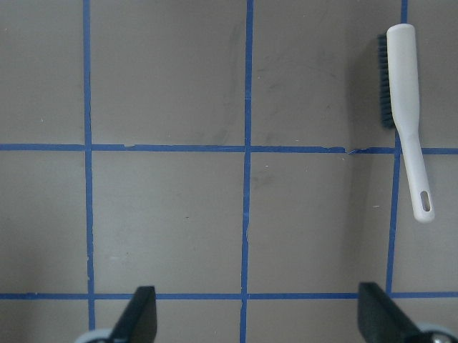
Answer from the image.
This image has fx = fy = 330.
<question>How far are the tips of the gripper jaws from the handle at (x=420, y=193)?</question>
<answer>About 38.1cm.</answer>
